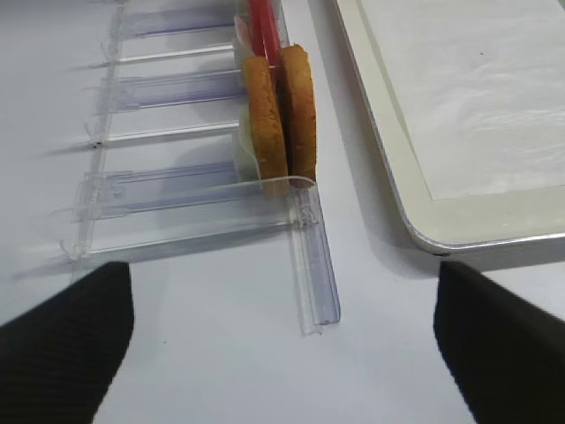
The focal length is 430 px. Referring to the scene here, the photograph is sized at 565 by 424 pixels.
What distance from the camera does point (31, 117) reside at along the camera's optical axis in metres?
0.40

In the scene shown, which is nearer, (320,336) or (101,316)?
(101,316)

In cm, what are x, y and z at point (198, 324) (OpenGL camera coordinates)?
(-5.6, -8.7, -28.4)

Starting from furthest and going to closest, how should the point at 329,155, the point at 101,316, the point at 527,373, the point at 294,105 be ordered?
the point at 329,155 → the point at 294,105 → the point at 101,316 → the point at 527,373

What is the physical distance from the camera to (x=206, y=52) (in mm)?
436

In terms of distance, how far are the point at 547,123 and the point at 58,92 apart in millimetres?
437

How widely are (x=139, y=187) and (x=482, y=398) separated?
0.30 m

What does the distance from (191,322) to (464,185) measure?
22.3cm

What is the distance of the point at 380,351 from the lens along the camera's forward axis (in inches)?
10.59

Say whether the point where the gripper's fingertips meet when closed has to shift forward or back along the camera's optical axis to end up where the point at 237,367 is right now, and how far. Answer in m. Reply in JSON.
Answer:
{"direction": "forward", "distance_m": 0.146}

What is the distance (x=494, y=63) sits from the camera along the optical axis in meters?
0.41

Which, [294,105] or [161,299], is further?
[161,299]

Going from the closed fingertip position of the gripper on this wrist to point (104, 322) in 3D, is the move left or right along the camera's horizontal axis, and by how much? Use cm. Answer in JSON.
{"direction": "left", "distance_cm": 4.3}

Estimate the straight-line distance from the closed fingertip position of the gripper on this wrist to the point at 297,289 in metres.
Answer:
0.18

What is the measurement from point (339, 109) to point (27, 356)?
339 millimetres

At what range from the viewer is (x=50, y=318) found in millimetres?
85

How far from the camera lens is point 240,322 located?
283 millimetres

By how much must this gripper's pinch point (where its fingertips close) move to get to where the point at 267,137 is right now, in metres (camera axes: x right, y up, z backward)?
(-0.010, 0.061, -0.137)

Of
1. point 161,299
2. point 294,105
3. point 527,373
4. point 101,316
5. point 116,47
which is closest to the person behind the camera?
point 527,373

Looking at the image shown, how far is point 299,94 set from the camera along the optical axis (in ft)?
0.86

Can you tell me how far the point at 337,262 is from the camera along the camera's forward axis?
0.30 m

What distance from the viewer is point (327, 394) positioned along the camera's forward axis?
0.842ft

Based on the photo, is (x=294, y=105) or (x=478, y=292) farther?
(x=294, y=105)

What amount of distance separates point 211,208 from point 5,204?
16.4 cm

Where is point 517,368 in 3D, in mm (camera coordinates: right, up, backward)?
(45, -34, -83)

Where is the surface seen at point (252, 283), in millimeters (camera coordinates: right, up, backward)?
(-21, -63, -297)

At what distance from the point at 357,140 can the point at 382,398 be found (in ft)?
0.65
